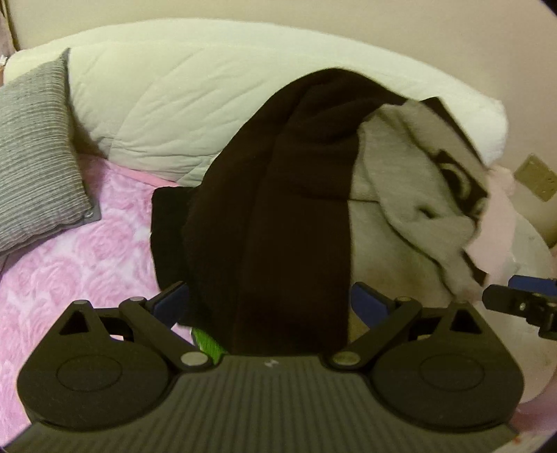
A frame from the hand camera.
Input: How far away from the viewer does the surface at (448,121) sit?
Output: 25.8 cm
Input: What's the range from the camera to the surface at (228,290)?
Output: 23.0 cm
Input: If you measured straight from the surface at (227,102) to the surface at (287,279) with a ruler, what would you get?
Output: 27.2 cm
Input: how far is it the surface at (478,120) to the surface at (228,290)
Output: 40.6 cm
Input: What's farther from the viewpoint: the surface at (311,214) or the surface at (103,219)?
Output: the surface at (103,219)
